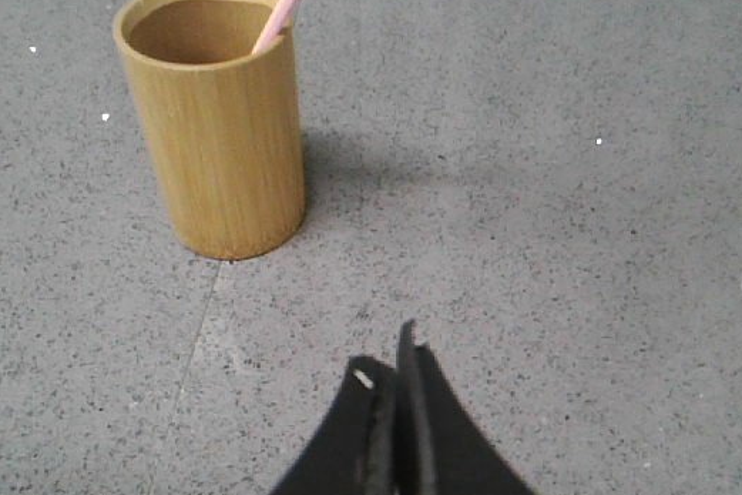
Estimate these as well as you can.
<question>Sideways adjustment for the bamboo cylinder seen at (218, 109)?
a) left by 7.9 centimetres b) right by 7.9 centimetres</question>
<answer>a) left by 7.9 centimetres</answer>
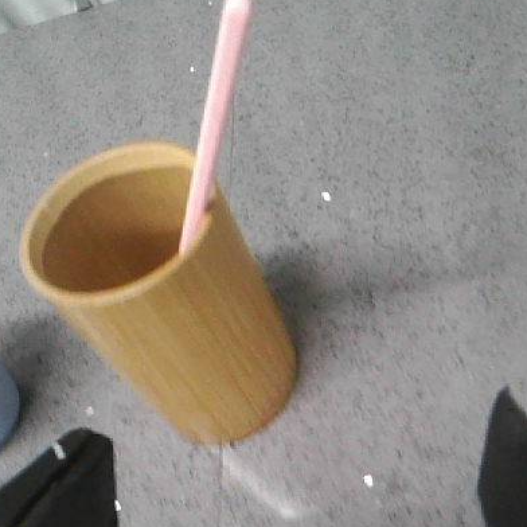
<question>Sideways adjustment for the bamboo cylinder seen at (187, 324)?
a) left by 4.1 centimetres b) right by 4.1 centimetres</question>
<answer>a) left by 4.1 centimetres</answer>
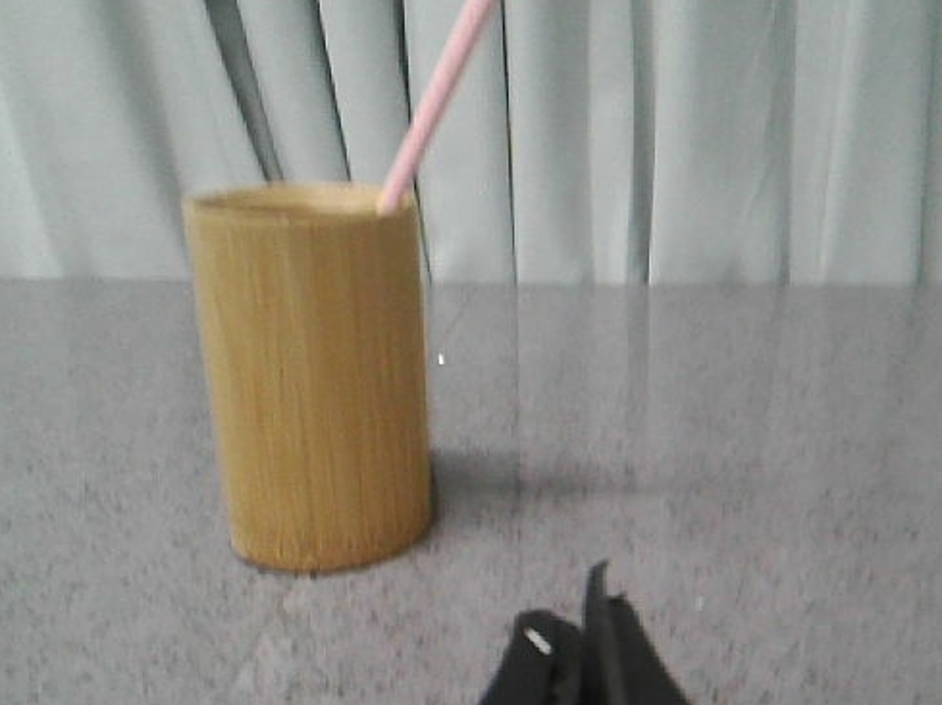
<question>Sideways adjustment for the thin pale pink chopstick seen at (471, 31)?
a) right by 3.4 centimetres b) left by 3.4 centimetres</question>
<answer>b) left by 3.4 centimetres</answer>
